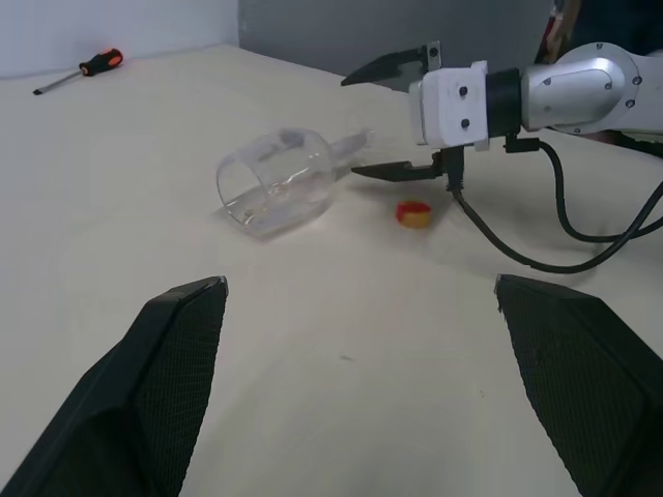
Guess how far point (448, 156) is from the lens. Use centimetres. Approx. 28.1 centimeters.
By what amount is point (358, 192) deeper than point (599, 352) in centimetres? Approx. 31.7 centimeters.
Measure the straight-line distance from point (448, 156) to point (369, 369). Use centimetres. Approx. 15.5 centimeters.
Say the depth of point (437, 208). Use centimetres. Approx. 37.2 centimeters.
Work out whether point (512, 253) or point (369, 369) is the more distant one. Point (512, 253).
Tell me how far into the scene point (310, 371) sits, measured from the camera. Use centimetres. Approx. 22.3 centimeters.
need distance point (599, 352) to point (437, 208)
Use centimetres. Approx. 31.6 centimeters.
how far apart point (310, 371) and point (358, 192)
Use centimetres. Approx. 20.4 centimeters.
